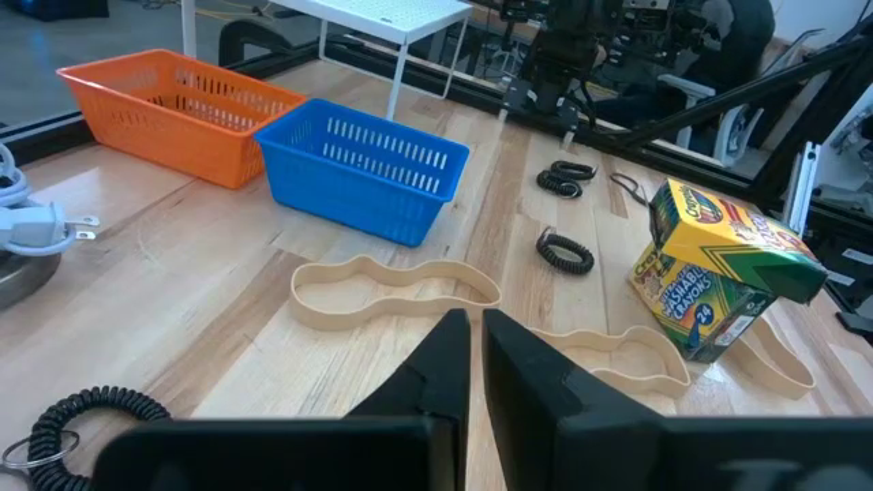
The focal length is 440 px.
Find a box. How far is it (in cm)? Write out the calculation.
Position in the image: (726, 261)
Opposite edges: (664, 186), (756, 316)
Size in pixels = √((756 − 664)² + (316 − 186)²) = 159 px
Physical size ≈ 11.1 cm
Depth = focal length × physical size ÷ size in pixels = 440 × 11.1 ÷ 159 = 30.7 cm
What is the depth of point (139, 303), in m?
0.253
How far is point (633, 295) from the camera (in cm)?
39.1
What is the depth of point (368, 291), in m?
0.310
